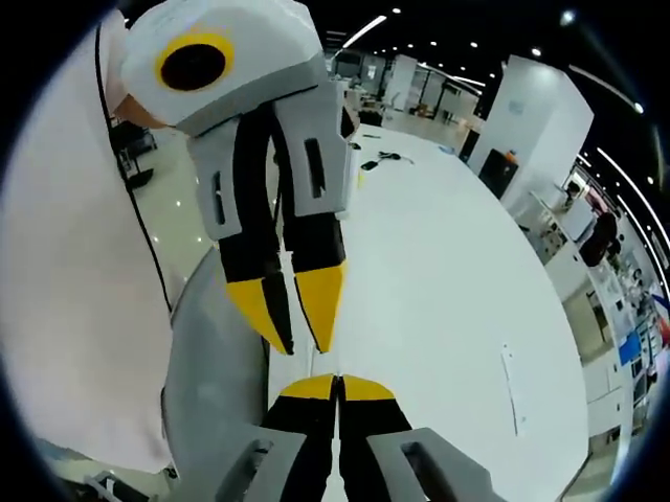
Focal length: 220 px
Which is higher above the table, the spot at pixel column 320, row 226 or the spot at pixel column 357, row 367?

spot at pixel column 320, row 226

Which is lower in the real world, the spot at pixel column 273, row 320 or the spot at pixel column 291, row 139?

spot at pixel column 273, row 320

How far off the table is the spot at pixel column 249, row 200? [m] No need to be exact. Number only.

0.35

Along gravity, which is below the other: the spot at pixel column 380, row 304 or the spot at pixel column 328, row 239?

spot at pixel column 380, row 304

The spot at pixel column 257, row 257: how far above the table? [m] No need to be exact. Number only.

0.33

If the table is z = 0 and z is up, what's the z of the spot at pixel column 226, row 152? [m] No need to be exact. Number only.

0.37

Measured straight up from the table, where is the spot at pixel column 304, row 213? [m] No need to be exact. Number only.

0.35

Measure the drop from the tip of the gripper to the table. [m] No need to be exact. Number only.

0.28

